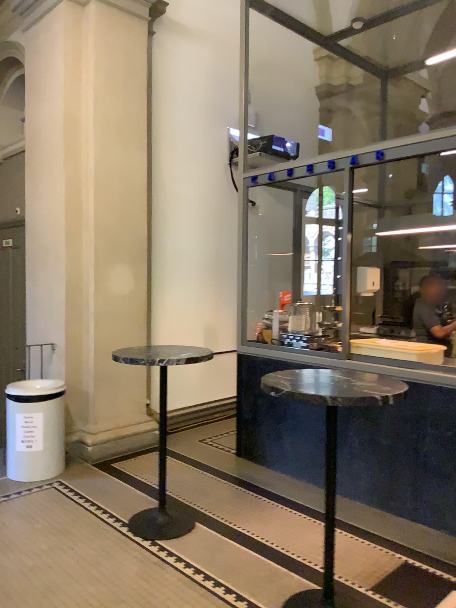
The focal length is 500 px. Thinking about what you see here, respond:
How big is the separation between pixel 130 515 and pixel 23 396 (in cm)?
129

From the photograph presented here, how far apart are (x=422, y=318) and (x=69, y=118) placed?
3.61m

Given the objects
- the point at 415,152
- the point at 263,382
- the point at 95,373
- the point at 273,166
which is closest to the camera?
the point at 263,382

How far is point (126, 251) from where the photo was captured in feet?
15.2

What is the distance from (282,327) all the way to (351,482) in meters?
1.44

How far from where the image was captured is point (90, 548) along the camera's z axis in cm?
293

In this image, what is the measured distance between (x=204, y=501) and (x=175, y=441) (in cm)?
128

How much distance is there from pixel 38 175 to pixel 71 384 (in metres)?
1.93

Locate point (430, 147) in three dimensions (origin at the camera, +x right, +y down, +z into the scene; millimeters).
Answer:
(1299, -961, 3232)

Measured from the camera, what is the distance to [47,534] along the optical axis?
3.09m

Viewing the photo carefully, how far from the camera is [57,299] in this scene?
4.49 metres

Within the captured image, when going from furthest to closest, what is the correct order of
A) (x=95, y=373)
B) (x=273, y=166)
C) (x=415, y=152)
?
(x=95, y=373) → (x=273, y=166) → (x=415, y=152)

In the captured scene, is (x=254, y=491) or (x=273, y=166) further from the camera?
(x=273, y=166)

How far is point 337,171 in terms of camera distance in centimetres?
375

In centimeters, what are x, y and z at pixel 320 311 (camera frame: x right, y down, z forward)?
(82, 12, 443)

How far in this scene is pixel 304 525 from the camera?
3.21 metres

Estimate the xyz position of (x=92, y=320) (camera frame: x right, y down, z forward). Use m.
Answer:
(-1.17, 0.20, 4.41)

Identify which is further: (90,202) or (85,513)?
(90,202)

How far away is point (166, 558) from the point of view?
9.30 ft

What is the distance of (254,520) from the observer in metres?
3.29

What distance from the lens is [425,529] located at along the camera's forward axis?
3.18 m

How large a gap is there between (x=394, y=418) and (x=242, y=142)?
2.60 metres

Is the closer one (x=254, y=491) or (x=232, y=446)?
(x=254, y=491)
